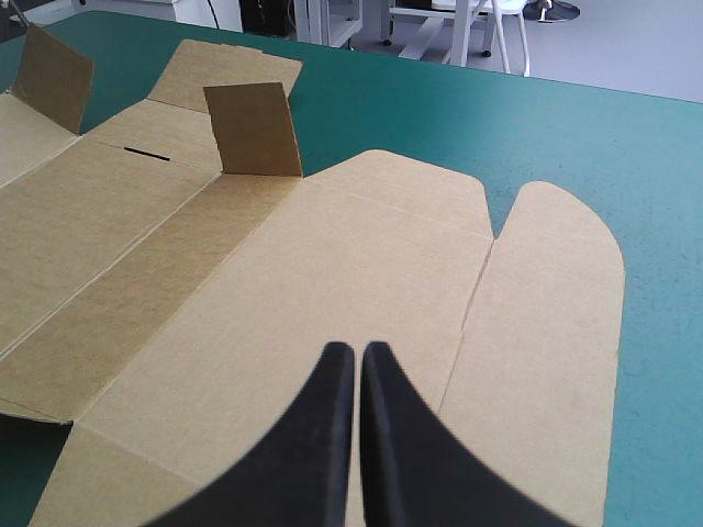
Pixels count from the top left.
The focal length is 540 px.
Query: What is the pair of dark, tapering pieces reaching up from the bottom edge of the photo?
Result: They are the fingers of a gripper.
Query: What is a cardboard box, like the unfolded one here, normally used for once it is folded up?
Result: It is used for holding, storing or shipping things.
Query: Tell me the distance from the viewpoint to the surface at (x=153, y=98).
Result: 66.4 centimetres.
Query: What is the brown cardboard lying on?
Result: On a flat green surface
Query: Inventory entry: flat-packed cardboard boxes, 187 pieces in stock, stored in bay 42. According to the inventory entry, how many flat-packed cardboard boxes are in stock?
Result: There are 187 pieces in stock.
